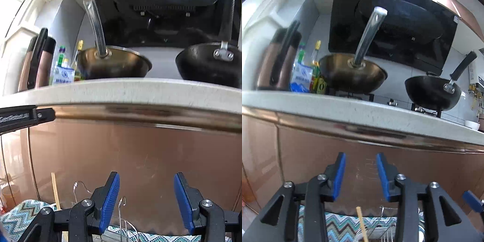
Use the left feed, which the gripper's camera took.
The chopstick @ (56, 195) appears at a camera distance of 190 mm.
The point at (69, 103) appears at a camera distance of 309 mm.
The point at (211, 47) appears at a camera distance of 330 mm.
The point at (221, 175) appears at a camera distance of 213 mm.
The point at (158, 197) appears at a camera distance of 257 mm.
